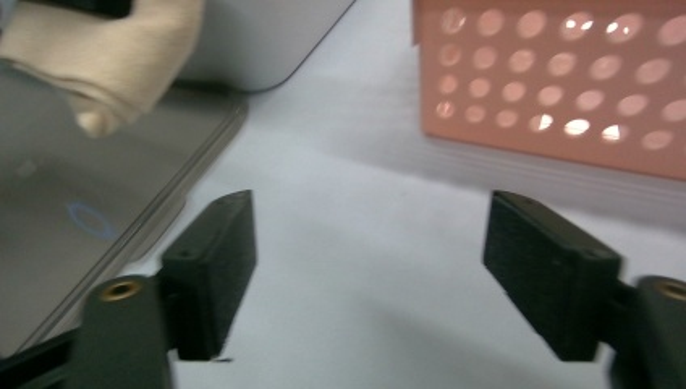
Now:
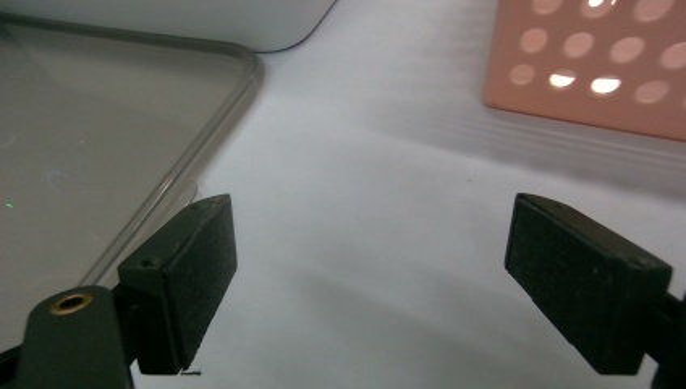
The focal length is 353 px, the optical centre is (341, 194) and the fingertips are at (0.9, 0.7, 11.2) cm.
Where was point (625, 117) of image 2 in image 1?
[543, 144]
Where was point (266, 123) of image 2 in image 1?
[245, 151]
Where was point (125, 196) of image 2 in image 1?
[127, 208]
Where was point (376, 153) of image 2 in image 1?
[334, 173]
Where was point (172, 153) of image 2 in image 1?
[167, 174]
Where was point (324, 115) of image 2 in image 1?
[294, 144]
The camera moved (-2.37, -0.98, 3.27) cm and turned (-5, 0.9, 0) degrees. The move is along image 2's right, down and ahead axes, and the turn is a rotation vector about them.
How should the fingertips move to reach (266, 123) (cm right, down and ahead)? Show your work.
In image 1: (245, 151)
Lens distortion: small
Corrected for the turn = (245, 151) rotated by (5, -0.9, 0) degrees = (238, 119)
Parallax in x = 238 - 266 = -28 px
Pixels from centre = 238 - 341 = -103 px
Depth = (focal length · move right - pixels from centre · move ahead) / parallax = (353 · (-2.37) - (-103) · 3.27) / (-28) = (-836.61 - (-336.81)) / (-28) = -499.8 / (-28) = 17.9 cm
Right of the camera = (x - centre x) · depth / focal length = (266 - 341) · 17.9 / 353 = -3.8 cm
Down from the camera = (y - centre y) · depth / focal length = (123 - 194) · 17.9 / 353 = -3.6 cm
From the fingertips = (right, down, depth) - fingertips = (-3.8, -3.6, 17.9) - (0.9, 0.7, 11.2) = (-4.7, -4.3, 6.7) cm
Would closing now pinch that exact spot? no
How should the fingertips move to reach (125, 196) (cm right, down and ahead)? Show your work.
In image 1: (127, 208)
Lens distortion: small
Corrected for the turn = (127, 208) rotated by (5, -0.9, 0) degrees = (119, 177)
Parallax in y = 177 - 196 = -19 px
Pixels from centre = 177 - 194 = -17 px
Depth = (focal length · move down - pixels from centre · move ahead) / parallax = (353 · (-0.98) - (-17) · 3.27) / (-19) = (-345.94 - (-55.59)) / (-19) = -290.35 / (-19) = 15.3 cm
Right of the camera = (x - centre x) · depth / focal length = (125 - 341) · 15.3 / 353 = -9.4 cm
Down from the camera = (y - centre y) · depth / focal length = (196 - 194) · 15.3 / 353 = 0.1 cm
From the fingertips = (right, down, depth) - fingertips = (-9.4, 0.1, 15.3) - (0.9, 0.7, 11.2) = (-10.3, -0.6, 4.1) cm
Would closing now pinch that exact spot? no
